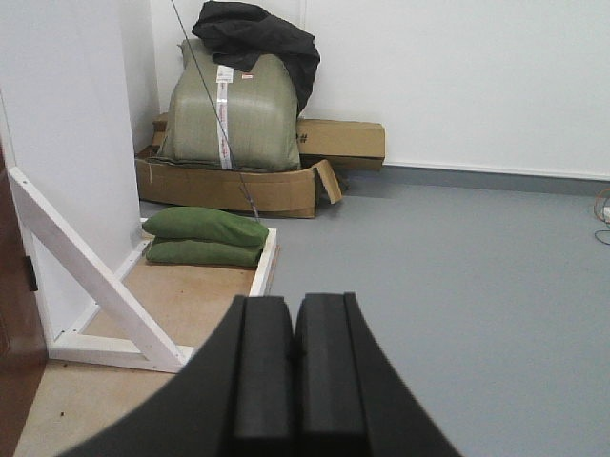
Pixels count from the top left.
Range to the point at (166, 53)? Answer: 2.550 meters.
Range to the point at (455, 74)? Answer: 2.431 meters.
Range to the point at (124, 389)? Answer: 1.253 meters.
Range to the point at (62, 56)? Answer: 1.290 meters.
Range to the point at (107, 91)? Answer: 1.553 meters.
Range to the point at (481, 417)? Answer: 1.240 meters.
